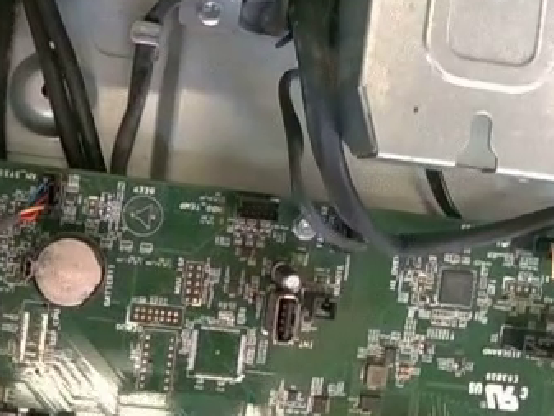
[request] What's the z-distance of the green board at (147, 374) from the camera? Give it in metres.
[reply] 0.199 m.
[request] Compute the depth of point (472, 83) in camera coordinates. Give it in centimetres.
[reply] 12.8 cm.
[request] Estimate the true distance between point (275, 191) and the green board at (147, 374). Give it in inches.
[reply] 2.8 in.
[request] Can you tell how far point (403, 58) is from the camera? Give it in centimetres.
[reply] 12.5 cm.
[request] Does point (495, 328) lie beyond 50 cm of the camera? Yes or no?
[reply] No.
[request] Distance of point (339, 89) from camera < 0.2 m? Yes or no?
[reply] Yes.
